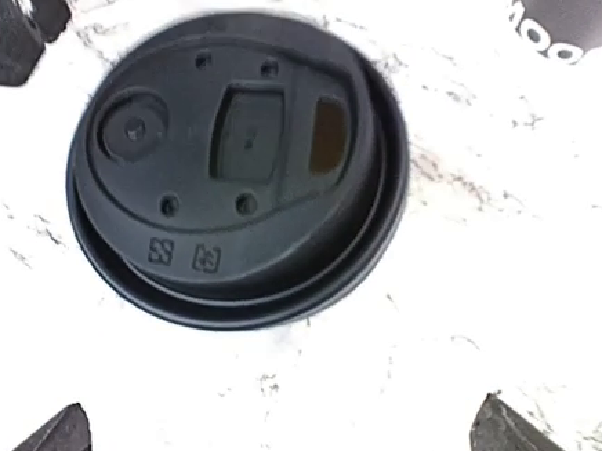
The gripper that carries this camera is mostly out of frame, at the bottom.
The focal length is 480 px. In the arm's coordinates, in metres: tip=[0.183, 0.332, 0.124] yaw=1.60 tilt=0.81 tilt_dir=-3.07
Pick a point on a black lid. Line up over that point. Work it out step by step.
Black lid: at (238, 170)
Spot straight below the gripper: (291, 398)
Offset right in the image ≈ -0.008 m
Offset up in the image ≈ 0.056 m
Image right, in the arm's axes = (cos(yaw), sin(yaw)) = (cos(1.60), sin(1.60)) = (-0.029, 1.000)
Image up, in the arm's axes = (-sin(yaw), cos(yaw)) = (-1.000, -0.029)
Move = offset right × image right + offset up × image up = -0.008 × (-0.029, 1.000) + 0.056 × (-1.000, -0.029) = (-0.056, -0.010) m
New position = tip + move = (0.183, 0.332) + (-0.056, -0.010) = (0.127, 0.322) m
Length of the move = √((-0.056)² + (-0.010)²) = 0.057 m
Already lined up (within 0.02 m)? 0.057 ≥ 0.02, so no
